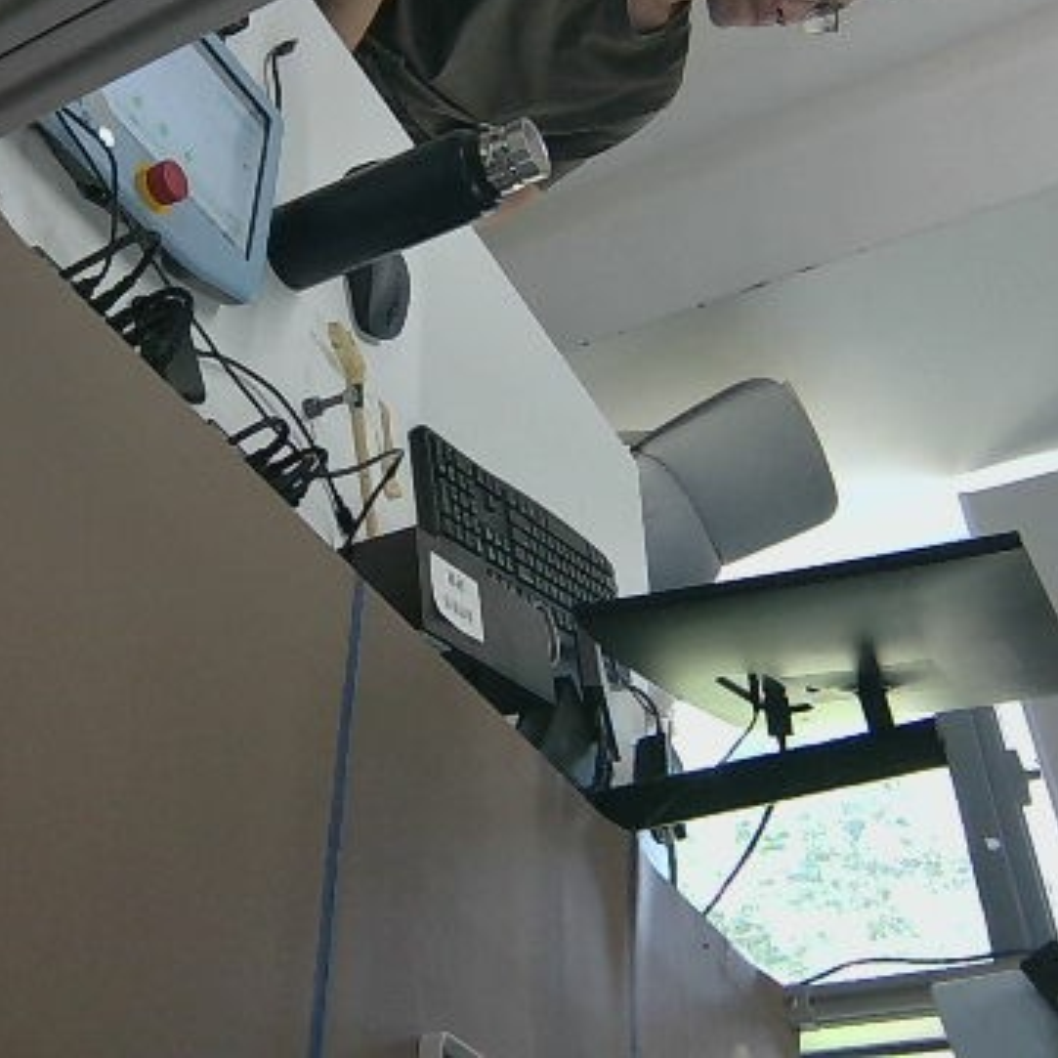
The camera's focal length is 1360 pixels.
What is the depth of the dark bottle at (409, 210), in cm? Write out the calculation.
True size ≈ 6.5 cm
Edge pixels: (389, 159), (421, 238)
Size in the image = √((421 − 389)² + (238 − 159)²) = 85 px
Depth = focal length × true size ÷ size in the image = 1360 × 6.5 ÷ 85 = 104.0 cm
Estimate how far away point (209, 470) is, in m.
0.714
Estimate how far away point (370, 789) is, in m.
0.756
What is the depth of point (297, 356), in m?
1.064
